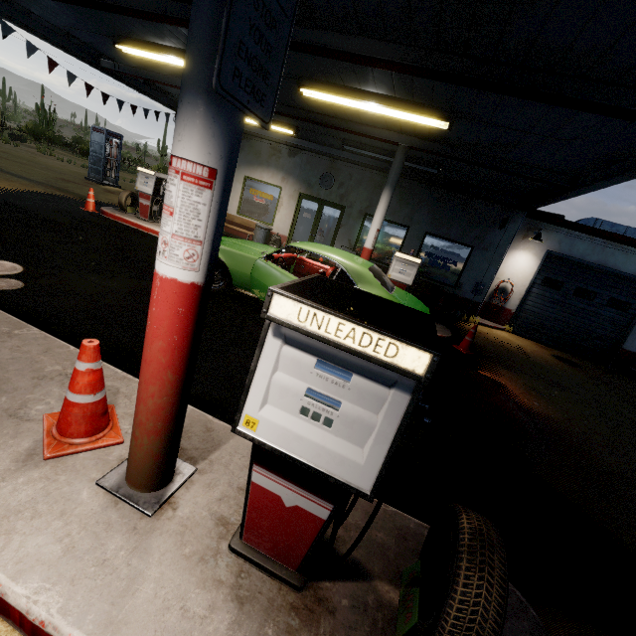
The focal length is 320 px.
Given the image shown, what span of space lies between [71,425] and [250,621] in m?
1.57

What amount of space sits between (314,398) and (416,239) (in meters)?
11.3

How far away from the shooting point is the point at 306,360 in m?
1.34

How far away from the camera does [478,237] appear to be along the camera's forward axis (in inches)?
431

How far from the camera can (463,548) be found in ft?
4.68

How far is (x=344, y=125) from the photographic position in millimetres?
7840

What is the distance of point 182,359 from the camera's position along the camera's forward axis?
5.47 ft

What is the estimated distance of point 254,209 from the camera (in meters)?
13.2

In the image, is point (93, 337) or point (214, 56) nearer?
point (214, 56)

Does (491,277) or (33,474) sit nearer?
(33,474)

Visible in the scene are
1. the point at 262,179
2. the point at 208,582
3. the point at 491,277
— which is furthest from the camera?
the point at 262,179

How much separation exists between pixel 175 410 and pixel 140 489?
577 millimetres

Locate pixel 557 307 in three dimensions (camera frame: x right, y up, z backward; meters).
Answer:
(8.76, 0.38, -11.61)

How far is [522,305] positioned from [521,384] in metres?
6.49

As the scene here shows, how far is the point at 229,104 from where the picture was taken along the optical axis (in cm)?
130

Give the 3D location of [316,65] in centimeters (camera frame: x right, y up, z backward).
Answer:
(-3, 428, -539)

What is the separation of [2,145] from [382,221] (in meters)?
25.3

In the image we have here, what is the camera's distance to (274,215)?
12898 millimetres

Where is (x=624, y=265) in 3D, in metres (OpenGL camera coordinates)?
(10.26, 1.75, -10.64)

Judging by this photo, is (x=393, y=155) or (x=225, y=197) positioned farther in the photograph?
(x=393, y=155)

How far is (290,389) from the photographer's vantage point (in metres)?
1.37

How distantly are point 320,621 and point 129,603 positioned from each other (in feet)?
2.98

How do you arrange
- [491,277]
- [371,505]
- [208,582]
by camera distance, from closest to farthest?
[208,582] < [371,505] < [491,277]
